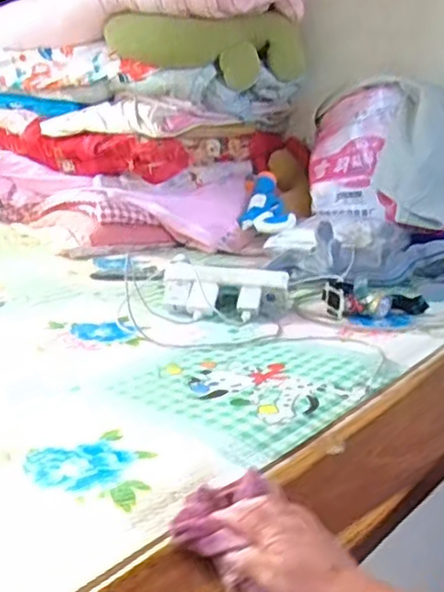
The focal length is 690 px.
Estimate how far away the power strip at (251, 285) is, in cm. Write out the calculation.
Edge pixels: (162, 275), (286, 291)
Actual span ≈ 22.3 cm
Span in the image = sqrt((286 - 162)^2 + (291 - 275)^2) = 125 px
Depth = focal length * actual span / span in the image = 690 * 22.3 / 125 = 123.1 cm
